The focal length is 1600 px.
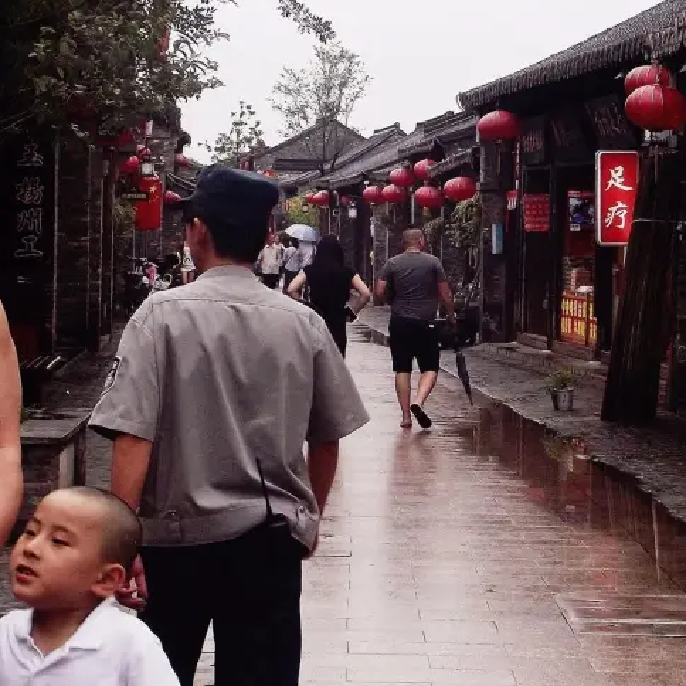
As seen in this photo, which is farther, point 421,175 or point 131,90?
point 421,175

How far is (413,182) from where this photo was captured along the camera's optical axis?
98.5 feet

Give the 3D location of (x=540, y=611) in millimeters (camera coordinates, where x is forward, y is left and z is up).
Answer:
(6826, -840, -1141)

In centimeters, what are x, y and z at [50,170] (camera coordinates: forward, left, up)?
(1577, 288, 170)

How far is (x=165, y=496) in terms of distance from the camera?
12.2 ft

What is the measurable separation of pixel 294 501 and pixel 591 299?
1538cm

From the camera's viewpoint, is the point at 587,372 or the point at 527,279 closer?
the point at 587,372

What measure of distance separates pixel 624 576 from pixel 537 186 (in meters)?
13.9

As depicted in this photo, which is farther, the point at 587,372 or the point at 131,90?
the point at 587,372

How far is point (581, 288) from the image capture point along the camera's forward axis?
19.3 metres

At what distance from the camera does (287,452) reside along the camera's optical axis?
3758 mm

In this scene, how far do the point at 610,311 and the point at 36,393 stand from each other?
8916mm

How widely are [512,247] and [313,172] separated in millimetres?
40470

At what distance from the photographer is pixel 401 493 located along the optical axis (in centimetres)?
1015

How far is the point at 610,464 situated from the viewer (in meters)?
11.3

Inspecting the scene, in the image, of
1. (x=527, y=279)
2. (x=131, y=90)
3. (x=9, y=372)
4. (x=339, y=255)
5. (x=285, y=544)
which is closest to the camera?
(x=9, y=372)

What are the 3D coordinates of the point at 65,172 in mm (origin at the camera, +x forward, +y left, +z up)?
(19815, 3430, 2114)

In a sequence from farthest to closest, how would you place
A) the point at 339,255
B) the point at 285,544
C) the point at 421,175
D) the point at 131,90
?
the point at 421,175
the point at 339,255
the point at 131,90
the point at 285,544

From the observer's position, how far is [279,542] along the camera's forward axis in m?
3.71

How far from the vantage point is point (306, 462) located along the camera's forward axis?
3944mm

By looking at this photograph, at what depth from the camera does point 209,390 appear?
147 inches

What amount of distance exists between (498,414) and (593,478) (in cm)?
407

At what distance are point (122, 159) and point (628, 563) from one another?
19.6 metres
